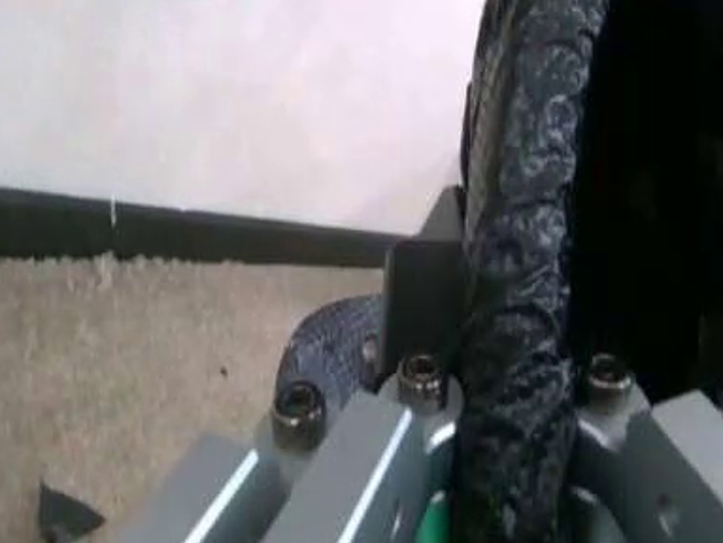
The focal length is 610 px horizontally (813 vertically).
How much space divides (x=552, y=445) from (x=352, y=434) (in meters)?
0.030

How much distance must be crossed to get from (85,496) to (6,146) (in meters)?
0.199

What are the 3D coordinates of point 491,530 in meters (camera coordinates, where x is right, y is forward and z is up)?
(0.019, 0.089, -0.028)

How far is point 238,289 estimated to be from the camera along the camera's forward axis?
2.284 feet

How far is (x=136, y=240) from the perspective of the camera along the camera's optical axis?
1.974 feet

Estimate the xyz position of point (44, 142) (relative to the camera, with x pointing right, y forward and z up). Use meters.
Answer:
(-0.236, 0.480, 0.074)

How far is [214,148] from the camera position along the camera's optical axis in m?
0.578

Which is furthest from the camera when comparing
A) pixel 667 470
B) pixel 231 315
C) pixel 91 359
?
pixel 231 315

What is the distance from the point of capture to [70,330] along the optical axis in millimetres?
532

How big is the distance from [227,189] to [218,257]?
81mm

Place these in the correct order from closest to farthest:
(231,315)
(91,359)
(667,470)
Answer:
(667,470) < (91,359) < (231,315)

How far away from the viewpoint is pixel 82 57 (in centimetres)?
44.9

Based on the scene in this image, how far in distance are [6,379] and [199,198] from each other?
206mm

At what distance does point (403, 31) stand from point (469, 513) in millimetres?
541

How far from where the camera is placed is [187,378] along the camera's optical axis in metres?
0.594

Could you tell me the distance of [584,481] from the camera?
93 millimetres

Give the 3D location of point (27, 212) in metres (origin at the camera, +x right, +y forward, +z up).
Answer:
(-0.263, 0.511, 0.036)

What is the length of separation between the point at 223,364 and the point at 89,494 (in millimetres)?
176

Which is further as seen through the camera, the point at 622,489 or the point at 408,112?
the point at 408,112

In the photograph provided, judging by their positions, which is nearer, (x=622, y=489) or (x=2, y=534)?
(x=622, y=489)

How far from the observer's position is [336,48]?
1.851ft

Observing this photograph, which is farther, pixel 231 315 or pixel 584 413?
pixel 231 315

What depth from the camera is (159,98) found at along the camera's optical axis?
1.673 ft
